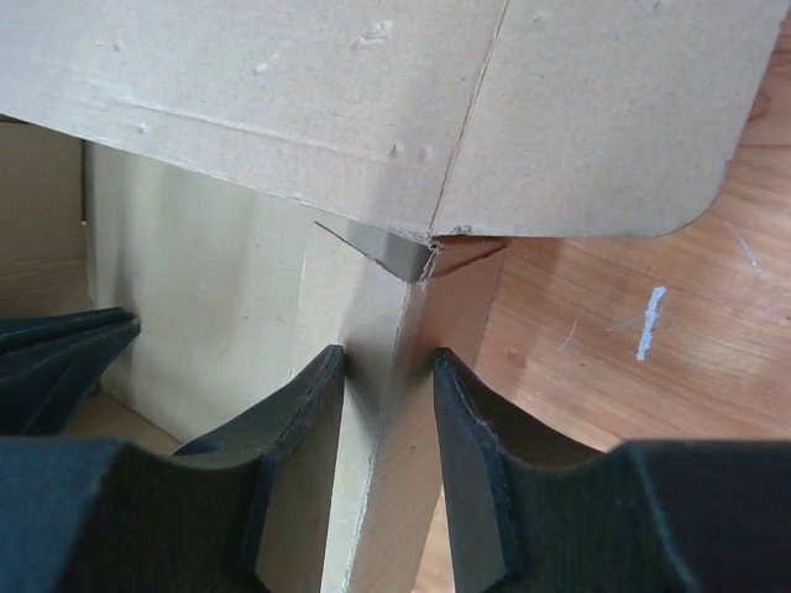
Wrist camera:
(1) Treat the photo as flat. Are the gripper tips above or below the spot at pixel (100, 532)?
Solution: Above.
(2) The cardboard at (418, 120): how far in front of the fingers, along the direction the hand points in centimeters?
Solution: About 1.9 centimeters.
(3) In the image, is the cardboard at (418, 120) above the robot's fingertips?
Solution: Yes.
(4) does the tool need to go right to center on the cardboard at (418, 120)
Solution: Yes.
